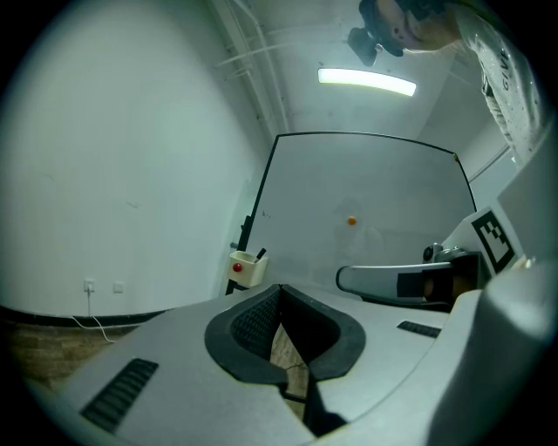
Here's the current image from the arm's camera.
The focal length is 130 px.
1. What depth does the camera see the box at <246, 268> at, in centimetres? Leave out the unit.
45.9
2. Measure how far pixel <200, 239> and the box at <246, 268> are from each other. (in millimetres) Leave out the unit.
1414
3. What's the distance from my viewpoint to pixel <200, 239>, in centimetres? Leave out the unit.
155.5
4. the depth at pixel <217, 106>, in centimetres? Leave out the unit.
136.2
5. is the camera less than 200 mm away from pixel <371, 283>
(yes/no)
Yes.
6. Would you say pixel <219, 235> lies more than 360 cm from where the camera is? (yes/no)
No.
